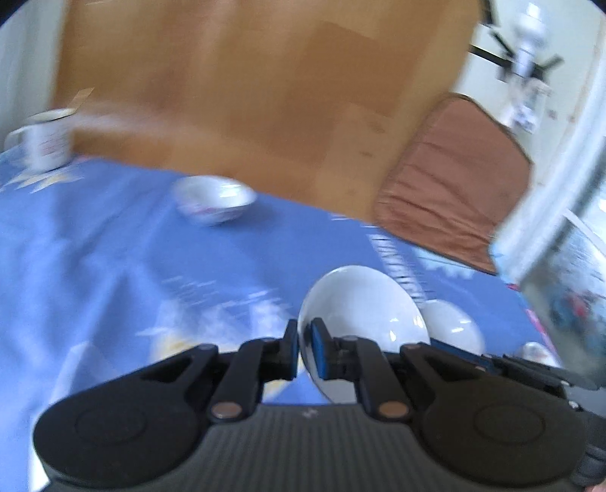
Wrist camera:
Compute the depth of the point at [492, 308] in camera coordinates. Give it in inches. 16.9 in from the camera.
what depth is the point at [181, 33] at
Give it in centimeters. 31.5 cm, roughly.
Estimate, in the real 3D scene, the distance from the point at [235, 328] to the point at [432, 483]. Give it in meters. I get 0.216 m.
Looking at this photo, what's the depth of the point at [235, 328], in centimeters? Close to 23.2 cm.
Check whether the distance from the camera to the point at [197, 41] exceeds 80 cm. No
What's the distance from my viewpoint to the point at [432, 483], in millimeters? Looks like 35 mm.
